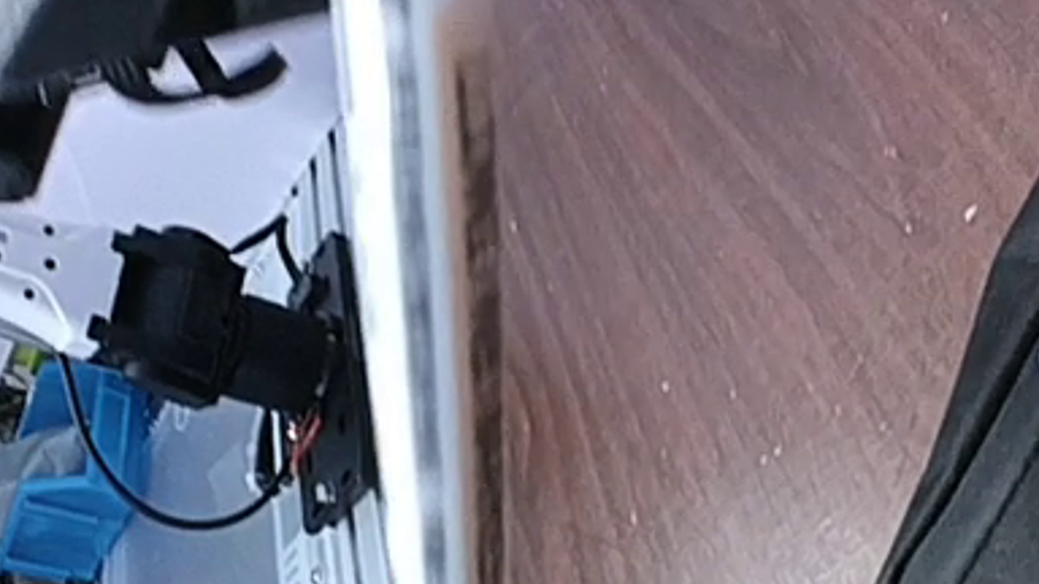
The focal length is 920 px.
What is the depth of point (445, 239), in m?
0.065
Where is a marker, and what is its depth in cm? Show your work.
Position in the image: (415, 220)
Endpoints: (348, 171), (494, 167)
Size in the image = sqrt((494 - 348)^2 + (171 - 167)^2) = 146 px
True size ≈ 1.0 cm
Depth = focal length * true size / size in the image = 920 * 1.0 / 146 = 6.3 cm
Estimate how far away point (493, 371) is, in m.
0.074
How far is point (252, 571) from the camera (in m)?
0.559
